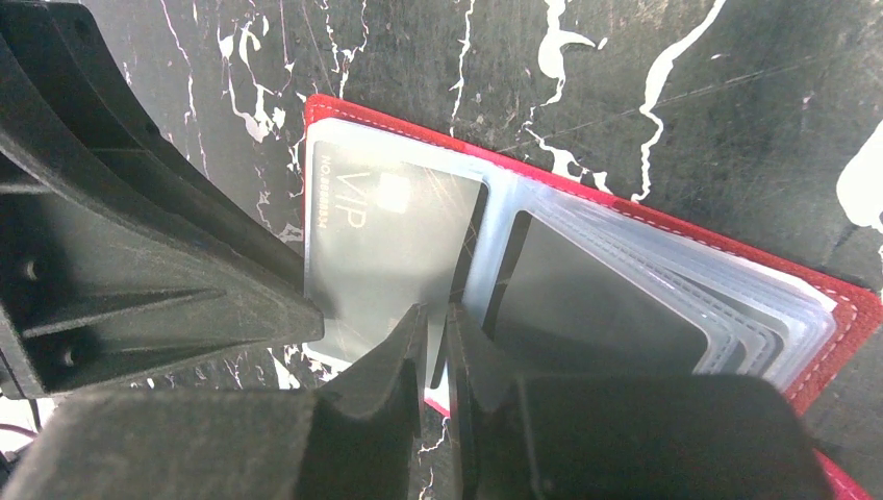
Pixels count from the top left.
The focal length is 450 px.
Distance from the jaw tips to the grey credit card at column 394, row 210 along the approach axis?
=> 0.017 metres
